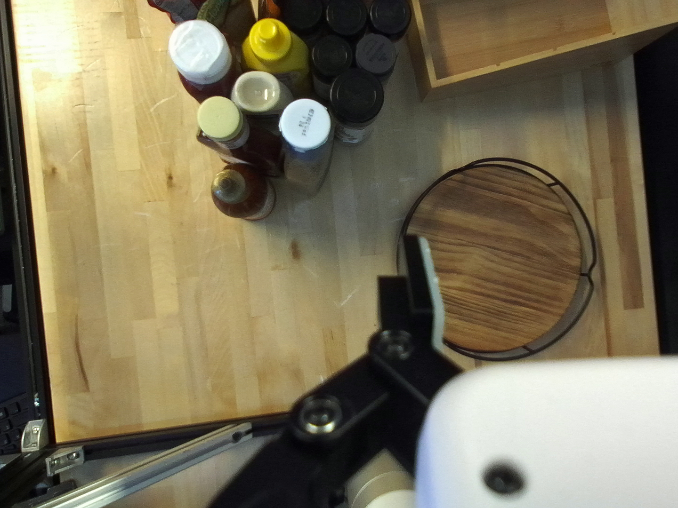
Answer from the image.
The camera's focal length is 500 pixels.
Say the depth of the spot at (83, 66). -> 23.9 inches
Looking at this photo, would you say the spot at (238, 387) is nearer to the camera than the spot at (309, 59)? (Y/N) -> N
Kindly provide the distance between the spot at (309, 59) and the spot at (510, 421). -> 20.1 inches
